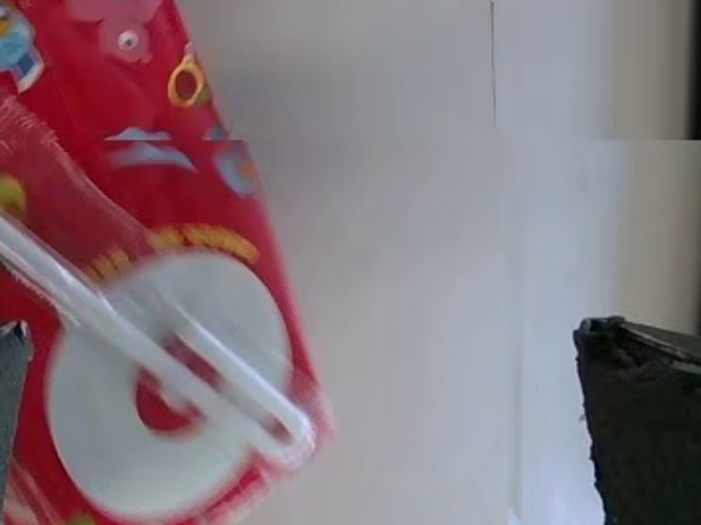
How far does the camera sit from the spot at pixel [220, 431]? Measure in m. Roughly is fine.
0.14 m
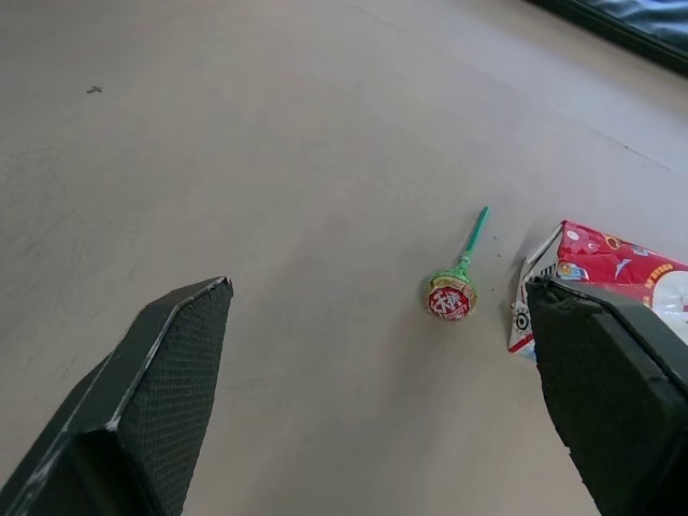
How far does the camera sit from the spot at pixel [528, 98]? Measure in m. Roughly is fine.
0.33 m
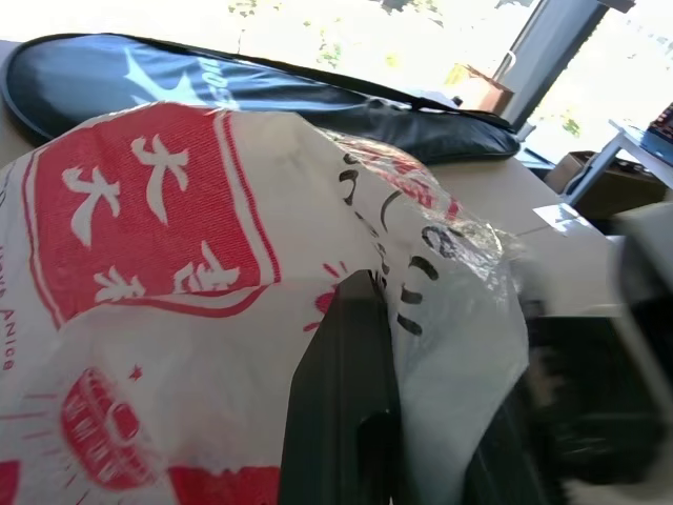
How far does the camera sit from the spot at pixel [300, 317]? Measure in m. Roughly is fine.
0.11 m
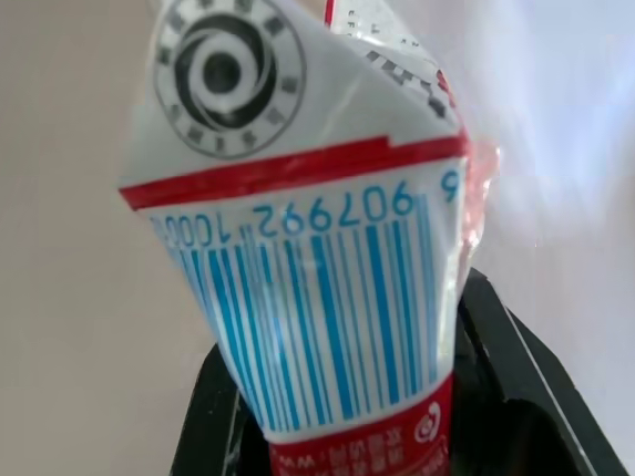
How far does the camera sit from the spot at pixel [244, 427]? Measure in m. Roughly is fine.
0.06 m
